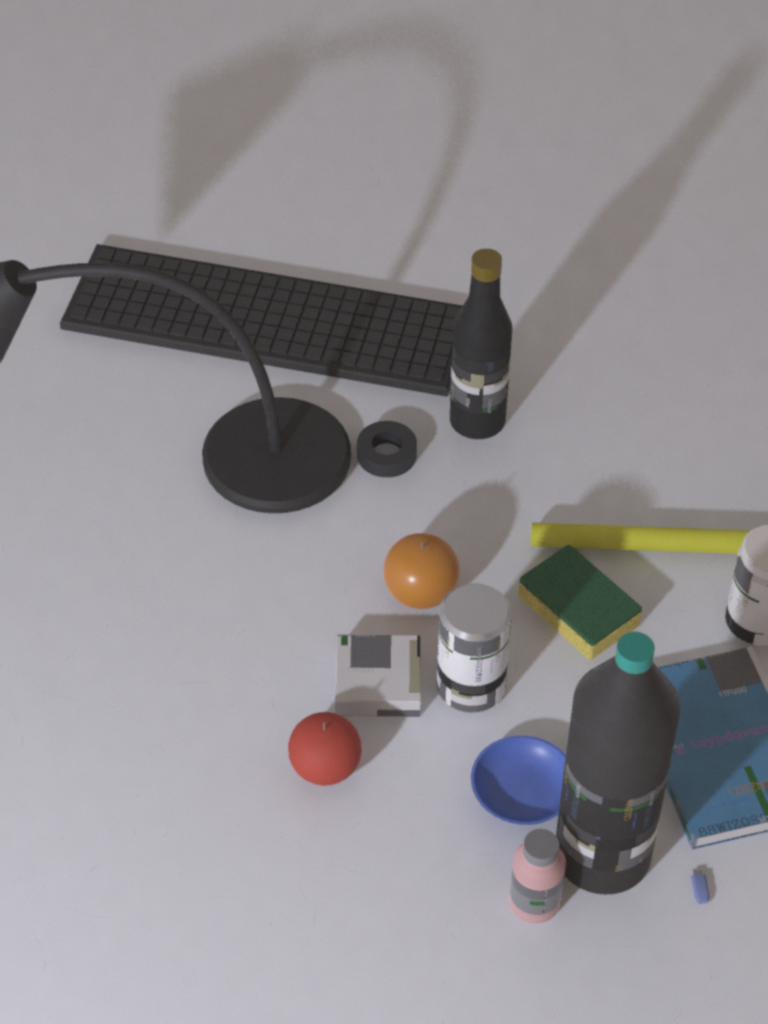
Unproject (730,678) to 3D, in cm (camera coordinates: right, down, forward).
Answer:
(32.9, 15.8, 204.2)

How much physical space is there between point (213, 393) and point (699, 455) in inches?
20.45

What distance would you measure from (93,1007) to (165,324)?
2.644 feet

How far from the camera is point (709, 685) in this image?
2.04 m

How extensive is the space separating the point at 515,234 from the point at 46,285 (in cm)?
53.5

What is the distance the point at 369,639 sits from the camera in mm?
2061

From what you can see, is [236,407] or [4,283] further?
[236,407]

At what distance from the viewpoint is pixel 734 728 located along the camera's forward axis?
2006mm

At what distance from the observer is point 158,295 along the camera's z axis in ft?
7.79

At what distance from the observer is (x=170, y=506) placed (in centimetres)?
220.0

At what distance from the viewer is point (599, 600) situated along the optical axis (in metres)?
2.09

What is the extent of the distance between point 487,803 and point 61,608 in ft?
1.55

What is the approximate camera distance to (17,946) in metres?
1.88

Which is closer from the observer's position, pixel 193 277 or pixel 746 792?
pixel 746 792

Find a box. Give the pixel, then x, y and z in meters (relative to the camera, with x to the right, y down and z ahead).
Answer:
(378,675), at (-0.005, 0.155, 2.034)

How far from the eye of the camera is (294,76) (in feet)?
8.68

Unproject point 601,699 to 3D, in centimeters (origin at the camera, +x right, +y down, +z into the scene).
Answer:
(17.5, 15.1, 173.1)
